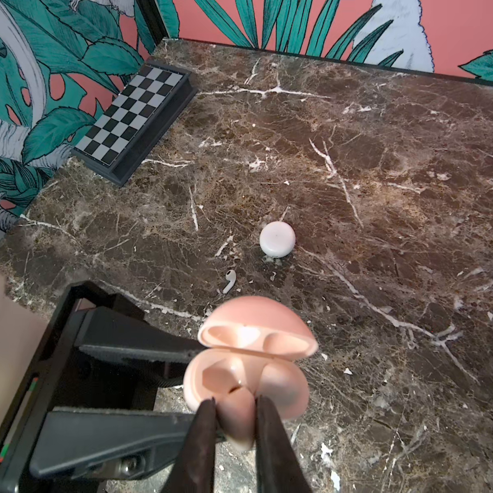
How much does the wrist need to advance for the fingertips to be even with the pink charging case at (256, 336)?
1.9 centimeters
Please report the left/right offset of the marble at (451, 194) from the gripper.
29.2 centimeters right
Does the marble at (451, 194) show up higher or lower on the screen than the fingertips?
higher
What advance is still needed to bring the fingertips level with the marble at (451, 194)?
29.4 centimeters
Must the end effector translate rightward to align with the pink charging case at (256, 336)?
yes
